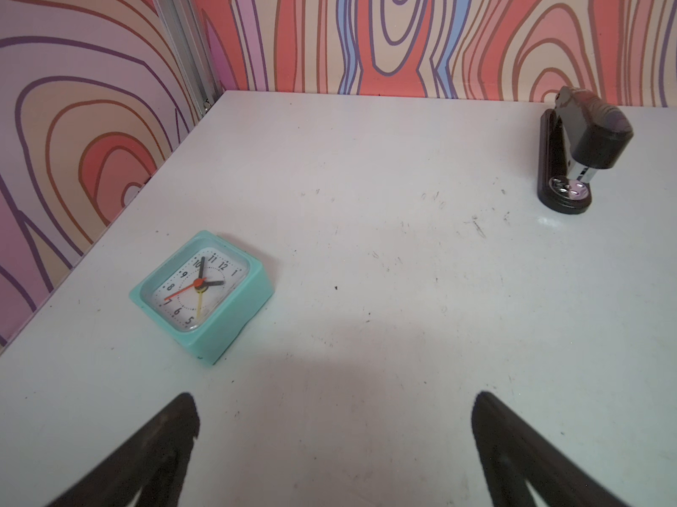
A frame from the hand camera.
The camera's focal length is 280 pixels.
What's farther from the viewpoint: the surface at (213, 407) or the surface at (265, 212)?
The surface at (265, 212) is farther.
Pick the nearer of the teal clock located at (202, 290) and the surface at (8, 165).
Going with the teal clock located at (202, 290).
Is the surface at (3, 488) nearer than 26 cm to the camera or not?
yes
